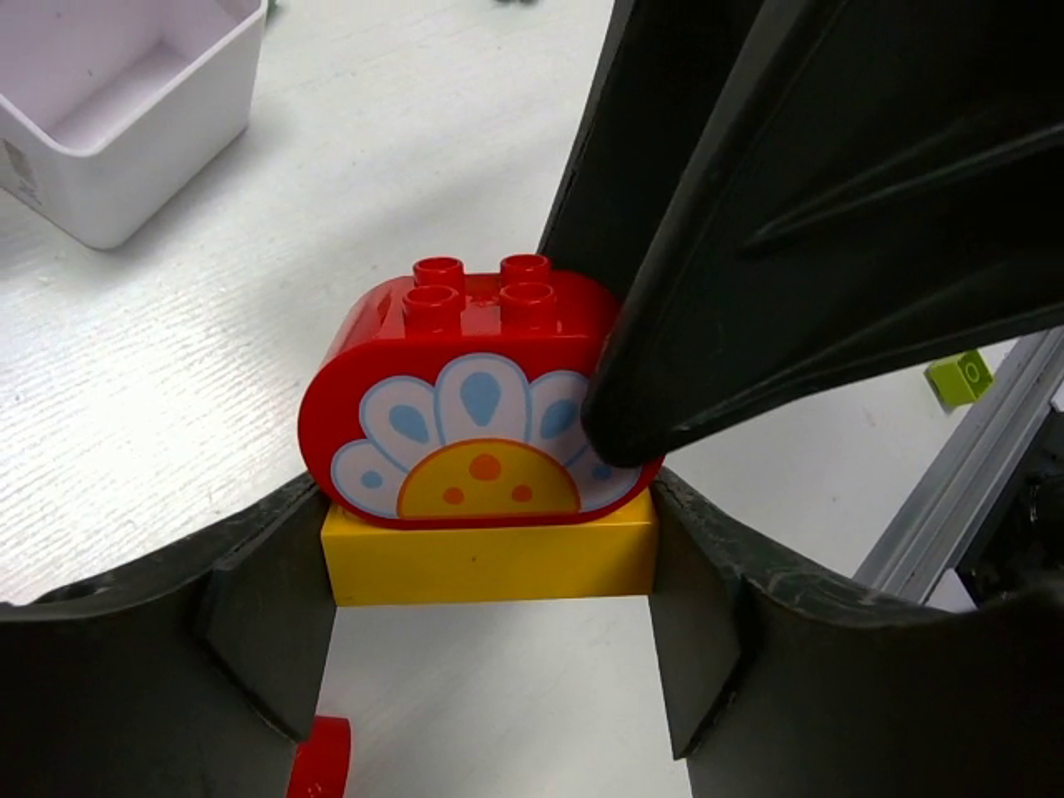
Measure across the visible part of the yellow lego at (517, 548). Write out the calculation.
True span ≈ 6.2 cm
Opposite edges: (327, 558), (656, 542)
Span in pixels = √((656 - 327)² + (558 - 542)²) = 329 px
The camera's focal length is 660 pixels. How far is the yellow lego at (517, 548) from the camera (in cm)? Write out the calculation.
Depth = focal length × true span / span in pixels = 660 × 6.2 / 329 = 12.4 cm
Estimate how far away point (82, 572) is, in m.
0.23
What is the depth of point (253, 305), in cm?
27.0
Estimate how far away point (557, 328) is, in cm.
10.5
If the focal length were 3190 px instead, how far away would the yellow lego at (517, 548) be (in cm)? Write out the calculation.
Depth = focal length × true span / span in pixels = 3190 × 6.2 / 329 = 60.1 cm
